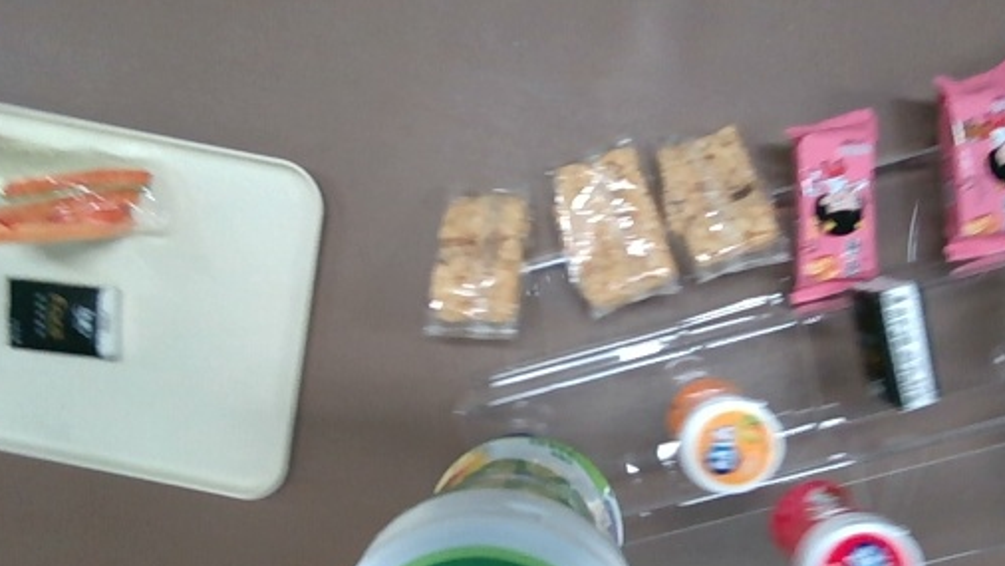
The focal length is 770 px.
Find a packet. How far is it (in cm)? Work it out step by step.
Location: (837, 259)
Edge pixels: (832, 120), (836, 293)
Span in pixels = √((836 − 832)² + (293 − 120)²) = 173 px
Physical span ≈ 11.4 cm
Distance from the camera = focal length × physical span ÷ span in pixels = 770 × 11.4 ÷ 173 = 50.7 cm
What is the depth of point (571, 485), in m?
0.18
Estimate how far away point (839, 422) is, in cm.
59.1
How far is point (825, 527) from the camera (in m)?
0.38
